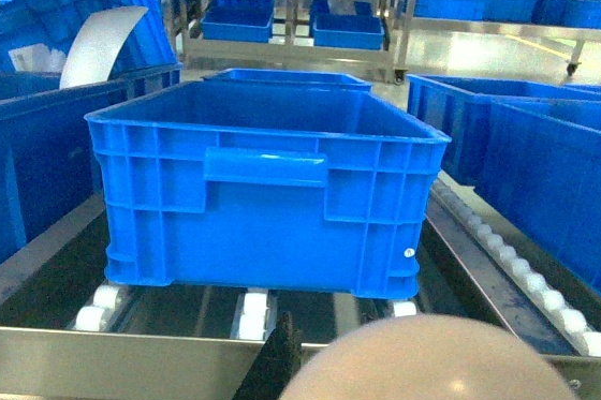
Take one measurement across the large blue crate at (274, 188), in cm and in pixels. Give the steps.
Real span ≈ 29.1 cm
Endpoints: (103, 178), (427, 197)
Span in the image = √((427 − 103)² + (197 − 178)²) = 325 px
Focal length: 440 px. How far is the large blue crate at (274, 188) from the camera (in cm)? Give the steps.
Depth = focal length × real span / span in the image = 440 × 29.1 / 325 = 39.4 cm
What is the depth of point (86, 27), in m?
0.724
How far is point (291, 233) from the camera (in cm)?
39.9
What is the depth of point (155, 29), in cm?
89.7
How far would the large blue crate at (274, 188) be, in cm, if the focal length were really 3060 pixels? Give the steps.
Depth = focal length × real span / span in the image = 3060 × 29.1 / 325 = 274.0 cm
